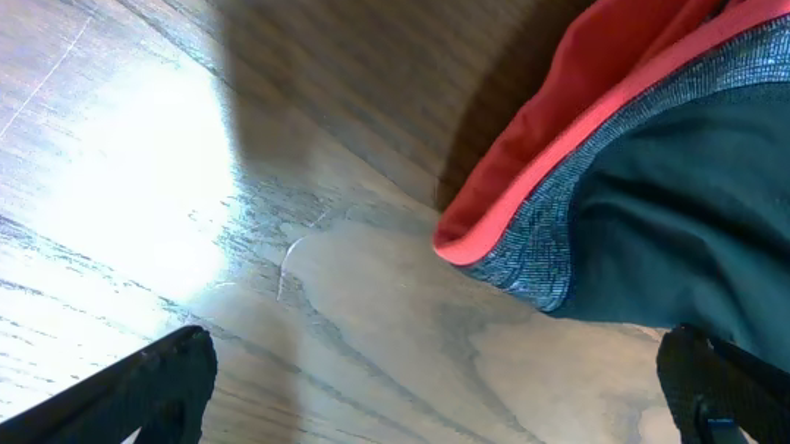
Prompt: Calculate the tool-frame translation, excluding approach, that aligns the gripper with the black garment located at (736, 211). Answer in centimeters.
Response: right 11.8 centimetres / down 2.1 centimetres

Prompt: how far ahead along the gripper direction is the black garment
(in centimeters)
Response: 9.2 centimetres

